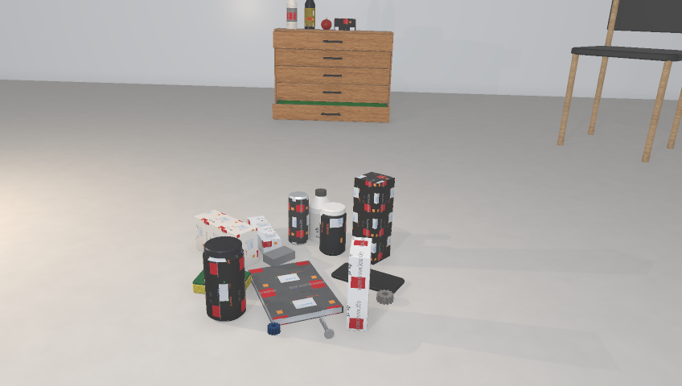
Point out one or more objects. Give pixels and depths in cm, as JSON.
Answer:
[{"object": "jar", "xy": [332, 228], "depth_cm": 125.7}, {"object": "box", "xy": [359, 284], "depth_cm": 95.1}, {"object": "can", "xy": [298, 218], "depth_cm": 131.3}]

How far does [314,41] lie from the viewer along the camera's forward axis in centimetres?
278.3

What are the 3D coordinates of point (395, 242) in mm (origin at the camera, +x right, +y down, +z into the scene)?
(146, 133, 1375)

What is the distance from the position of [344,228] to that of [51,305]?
26.00 inches

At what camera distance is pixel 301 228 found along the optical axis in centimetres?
132.4

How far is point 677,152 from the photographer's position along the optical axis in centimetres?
242.4

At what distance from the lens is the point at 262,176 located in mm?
1891

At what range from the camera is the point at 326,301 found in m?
1.053

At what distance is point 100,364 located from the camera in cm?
87.3

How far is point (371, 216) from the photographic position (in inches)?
47.77

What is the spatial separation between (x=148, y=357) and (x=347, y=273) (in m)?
0.470

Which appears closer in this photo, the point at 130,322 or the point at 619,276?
the point at 130,322

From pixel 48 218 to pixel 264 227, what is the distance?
25.69 inches

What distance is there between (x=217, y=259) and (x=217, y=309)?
10.6cm

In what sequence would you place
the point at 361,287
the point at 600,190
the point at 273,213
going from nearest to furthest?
the point at 361,287 → the point at 273,213 → the point at 600,190

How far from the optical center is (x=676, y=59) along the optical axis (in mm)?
2085

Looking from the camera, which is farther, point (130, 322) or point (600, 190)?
point (600, 190)

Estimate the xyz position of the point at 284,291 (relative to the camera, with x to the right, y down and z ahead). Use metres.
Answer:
(-0.121, 0.210, 1.087)
